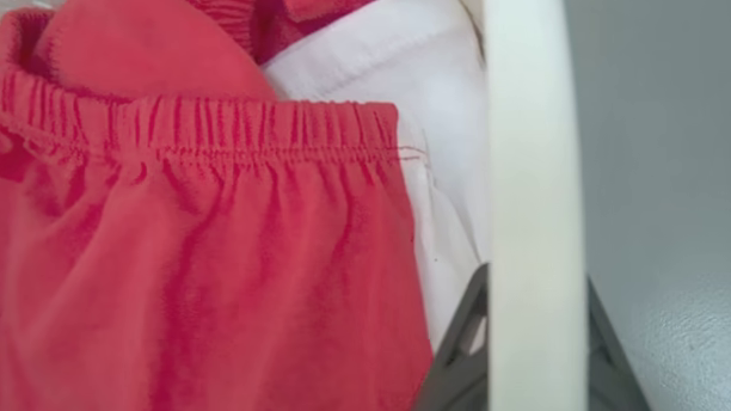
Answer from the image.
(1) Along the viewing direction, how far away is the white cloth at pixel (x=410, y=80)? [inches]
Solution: From the viewpoint of this photo, the white cloth at pixel (x=410, y=80) is 6.6 inches away.
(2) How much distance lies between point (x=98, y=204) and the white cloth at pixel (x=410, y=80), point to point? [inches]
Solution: The straight-line distance between point (x=98, y=204) and the white cloth at pixel (x=410, y=80) is 3.6 inches.
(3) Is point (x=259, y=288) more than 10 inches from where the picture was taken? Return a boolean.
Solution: false
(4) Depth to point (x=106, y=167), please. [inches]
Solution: In camera coordinates, point (x=106, y=167) has a depth of 7.0 inches.
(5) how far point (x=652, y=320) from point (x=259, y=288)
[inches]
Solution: The actual distance between point (x=652, y=320) and point (x=259, y=288) is close to 4.9 inches.
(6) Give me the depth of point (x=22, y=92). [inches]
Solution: Point (x=22, y=92) has a depth from the camera of 7.2 inches.
